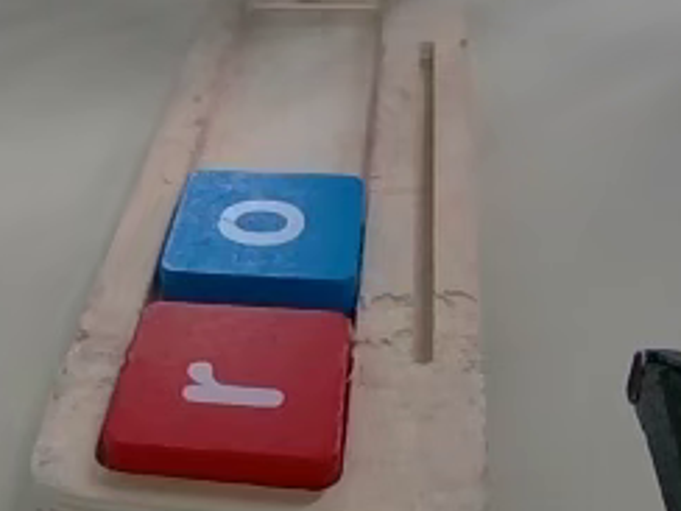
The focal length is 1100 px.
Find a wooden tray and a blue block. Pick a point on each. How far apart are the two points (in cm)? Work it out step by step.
Wooden tray: at (302, 82), depth ≈ 22.0 cm
Blue block: at (258, 238), depth ≈ 16.8 cm
Gap across the image ≈ 3.7 cm
Depth gap = 22.0 - 16.8 = 5.2 cm
Distance = sqrt(gap across the image^2 + depth gap^2) = sqrt(3.7^2 + 5.2^2) = 6.4 cm
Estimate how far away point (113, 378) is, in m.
0.15
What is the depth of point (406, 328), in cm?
15.6
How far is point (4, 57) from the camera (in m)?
0.25
